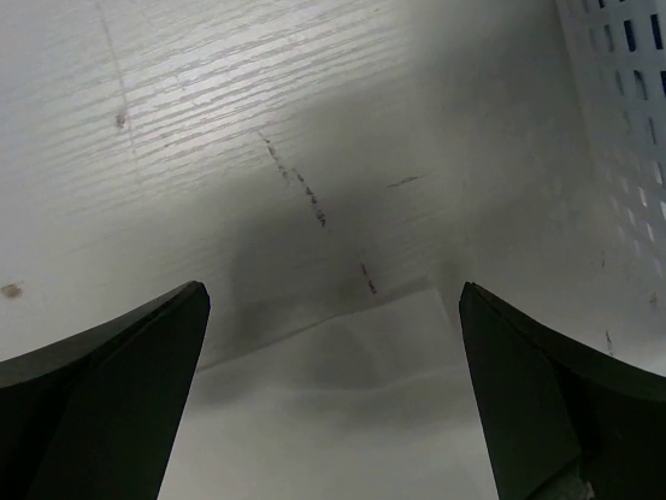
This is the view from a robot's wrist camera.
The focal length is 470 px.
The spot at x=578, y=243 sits 174 millimeters from the camera.
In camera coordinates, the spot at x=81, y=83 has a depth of 150 millimeters.
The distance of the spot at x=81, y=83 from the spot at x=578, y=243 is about 181 millimeters.
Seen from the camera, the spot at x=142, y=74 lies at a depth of 150 millimeters.
